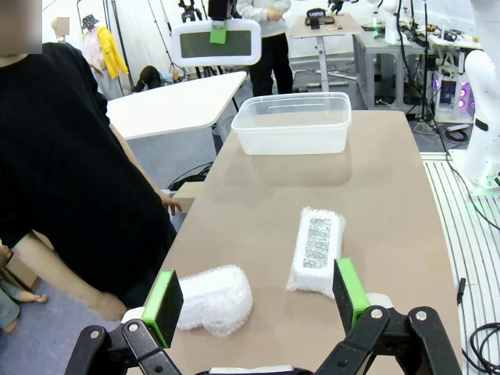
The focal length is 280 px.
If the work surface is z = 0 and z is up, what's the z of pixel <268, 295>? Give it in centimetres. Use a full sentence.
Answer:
Measured up from the work surface, pixel <268, 295> is at 0.0 cm.
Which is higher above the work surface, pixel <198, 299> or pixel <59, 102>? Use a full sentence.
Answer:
Of pixel <198, 299> and pixel <59, 102>, pixel <59, 102> is higher.
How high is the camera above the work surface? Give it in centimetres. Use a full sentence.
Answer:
The camera is 46.2 cm above the work surface.
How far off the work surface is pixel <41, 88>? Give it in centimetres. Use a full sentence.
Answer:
Measured up from the work surface, pixel <41, 88> is at 42.1 cm.
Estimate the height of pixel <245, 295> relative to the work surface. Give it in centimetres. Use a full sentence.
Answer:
Pixel <245, 295> is 6.7 cm above the work surface.
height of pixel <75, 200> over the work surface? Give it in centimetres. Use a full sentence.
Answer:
Pixel <75, 200> is 18.9 cm above the work surface.
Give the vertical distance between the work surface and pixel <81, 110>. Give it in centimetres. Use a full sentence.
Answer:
Measured up from the work surface, pixel <81, 110> is at 33.3 cm.
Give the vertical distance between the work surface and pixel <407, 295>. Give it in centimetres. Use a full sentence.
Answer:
Pixel <407, 295> is 0.0 cm above the work surface.
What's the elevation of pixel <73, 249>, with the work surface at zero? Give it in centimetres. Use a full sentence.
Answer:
Pixel <73, 249> is 9.3 cm above the work surface.
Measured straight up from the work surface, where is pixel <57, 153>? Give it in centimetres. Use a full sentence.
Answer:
Measured up from the work surface, pixel <57, 153> is at 29.4 cm.
